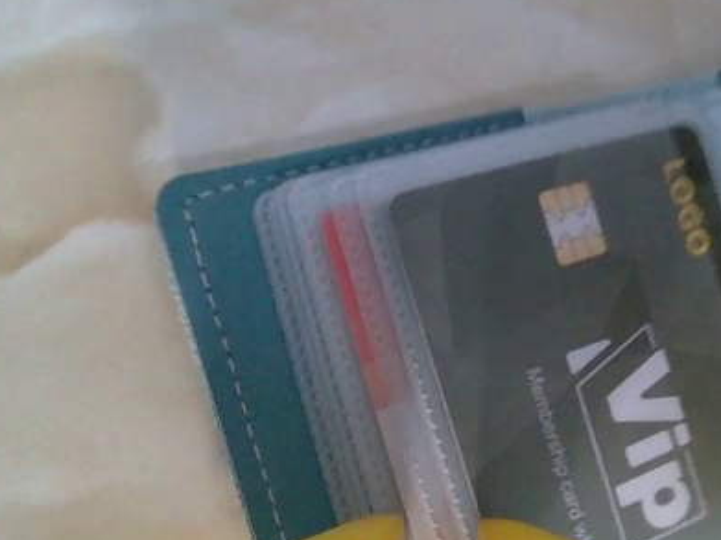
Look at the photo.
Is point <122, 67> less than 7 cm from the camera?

No

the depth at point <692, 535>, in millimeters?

99 mm

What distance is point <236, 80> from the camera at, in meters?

0.109 m

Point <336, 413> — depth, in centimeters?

9.4 cm

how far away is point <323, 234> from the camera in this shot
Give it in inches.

3.8 in

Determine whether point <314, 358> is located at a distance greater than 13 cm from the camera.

No

